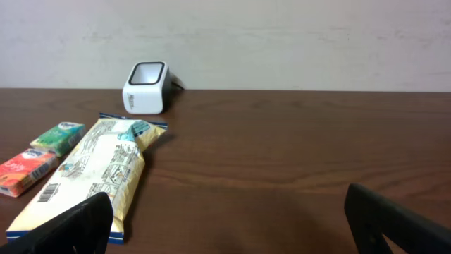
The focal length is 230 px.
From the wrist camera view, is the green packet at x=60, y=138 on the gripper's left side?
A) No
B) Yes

B)

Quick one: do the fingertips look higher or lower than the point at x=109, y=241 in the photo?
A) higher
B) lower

A)

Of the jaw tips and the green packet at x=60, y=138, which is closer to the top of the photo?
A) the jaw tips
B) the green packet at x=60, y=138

B)

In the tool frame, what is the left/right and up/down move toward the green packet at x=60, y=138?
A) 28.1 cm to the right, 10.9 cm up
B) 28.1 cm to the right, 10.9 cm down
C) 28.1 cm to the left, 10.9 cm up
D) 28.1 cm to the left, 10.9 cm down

D)

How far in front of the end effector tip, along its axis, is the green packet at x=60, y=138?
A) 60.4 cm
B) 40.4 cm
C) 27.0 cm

C)

